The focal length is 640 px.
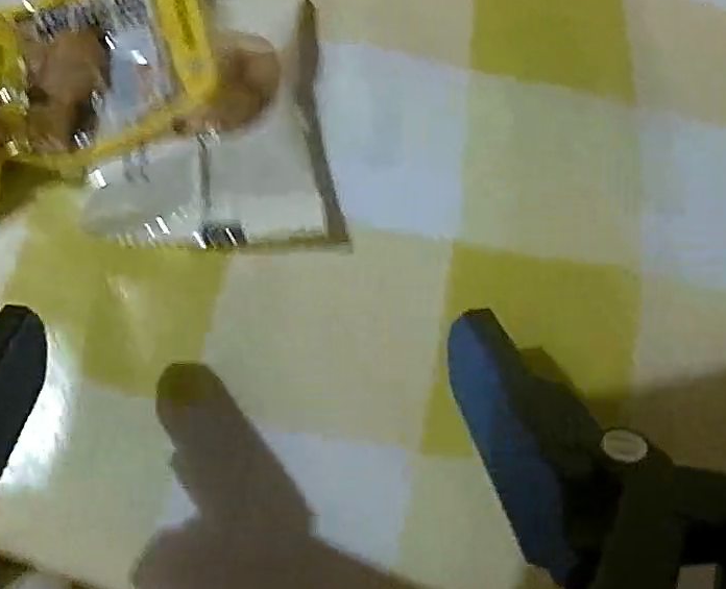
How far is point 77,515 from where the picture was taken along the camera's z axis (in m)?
0.142

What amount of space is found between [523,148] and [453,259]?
1.59 inches

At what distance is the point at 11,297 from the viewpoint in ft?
0.495

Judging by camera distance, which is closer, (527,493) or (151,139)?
(527,493)

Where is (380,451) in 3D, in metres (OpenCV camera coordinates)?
(0.005, 0.039, 0.154)

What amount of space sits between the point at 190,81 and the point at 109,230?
0.044 meters

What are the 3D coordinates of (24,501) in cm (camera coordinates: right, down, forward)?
(-8.1, 5.7, 14.1)

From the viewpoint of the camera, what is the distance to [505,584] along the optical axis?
15.0 centimetres

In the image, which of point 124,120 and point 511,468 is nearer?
point 511,468

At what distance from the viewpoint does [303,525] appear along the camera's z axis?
0.148 meters

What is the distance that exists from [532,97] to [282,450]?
0.402ft

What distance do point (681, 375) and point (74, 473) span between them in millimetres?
162

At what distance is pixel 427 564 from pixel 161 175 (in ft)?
0.390

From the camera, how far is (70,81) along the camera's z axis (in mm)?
151

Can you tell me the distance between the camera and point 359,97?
17.7cm

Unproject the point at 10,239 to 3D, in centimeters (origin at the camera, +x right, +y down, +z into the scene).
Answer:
(-9.4, -1.2, 15.4)

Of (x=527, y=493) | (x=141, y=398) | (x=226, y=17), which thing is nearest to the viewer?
(x=527, y=493)

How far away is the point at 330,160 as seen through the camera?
0.559 feet

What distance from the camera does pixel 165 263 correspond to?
0.158 metres

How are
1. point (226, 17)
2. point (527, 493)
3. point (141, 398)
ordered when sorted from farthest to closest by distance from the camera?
point (226, 17) > point (141, 398) > point (527, 493)

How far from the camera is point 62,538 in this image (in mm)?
140

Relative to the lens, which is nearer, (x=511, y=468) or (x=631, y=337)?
(x=511, y=468)

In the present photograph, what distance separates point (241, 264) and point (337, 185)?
3.3cm
